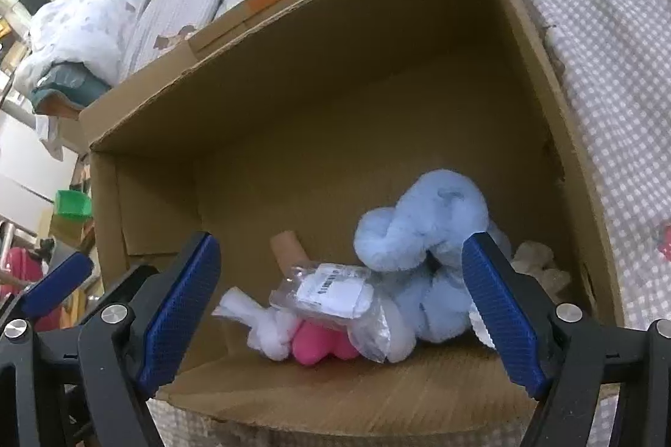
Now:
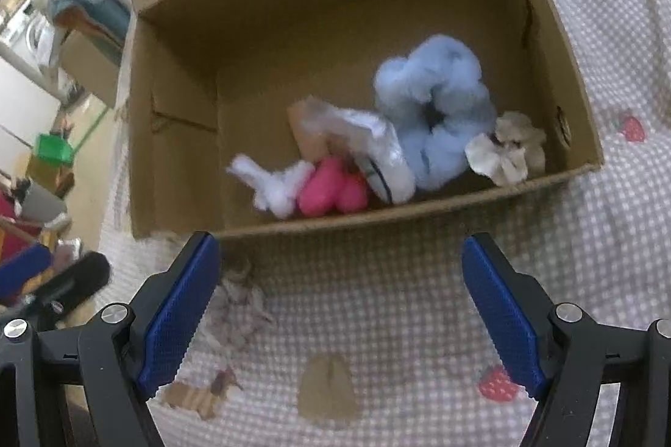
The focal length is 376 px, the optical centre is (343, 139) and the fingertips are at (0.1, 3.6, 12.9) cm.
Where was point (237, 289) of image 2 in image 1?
[245, 431]
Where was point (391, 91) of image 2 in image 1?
[374, 262]
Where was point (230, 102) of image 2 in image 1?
[215, 223]
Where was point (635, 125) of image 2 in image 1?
out of view
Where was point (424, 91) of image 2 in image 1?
[414, 258]
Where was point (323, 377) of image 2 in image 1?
out of view
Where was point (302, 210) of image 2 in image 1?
[296, 357]
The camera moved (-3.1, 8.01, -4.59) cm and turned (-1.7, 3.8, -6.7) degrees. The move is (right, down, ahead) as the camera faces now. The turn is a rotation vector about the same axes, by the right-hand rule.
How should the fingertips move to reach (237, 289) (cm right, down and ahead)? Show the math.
Same point in image 1: (245, 431)
Lens distortion: too large to triangulate
Depth by eye ~ 24.4 cm
Right of the camera ~ -7.5 cm
Down from the camera ~ 10.6 cm
Offset = (right, down, depth) - fingertips = (-7.5, 10.6, 24.4) - (0.1, 3.6, 12.9) = (-7.6, 7.0, 11.5) cm
Between the fingers? no
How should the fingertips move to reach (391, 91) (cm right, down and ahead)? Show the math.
Same point in image 1: (374, 262)
Lens distortion: small
With the camera's turn undone = (374, 262) rotated by (1.7, -3.8, 6.7) degrees = (335, 251)
Shift in y = 251 - 91 = 160 px
Pixels from centre = 251 - 139 = 112 px
Depth = (focal length * move down - pixels from centre * move ahead) / shift = (376 * 8.01 - 112 * (-4.59)) / 160 = (3011.76 - (-514.08)) / 160 = 3525.84 / 160 = 22.0 cm
Right of the camera = (x - centre x) * depth / focal length = (391 - 343) * 22.0 / 376 = 2.8 cm
Down from the camera = (y - centre y) * depth / focal length = (91 - 139) * 22.0 / 376 = -2.8 cm
Offset = (right, down, depth) - fingertips = (2.8, -2.8, 22.0) - (0.1, 3.6, 12.9) = (2.7, -6.4, 9.1) cm
Between the fingers? no
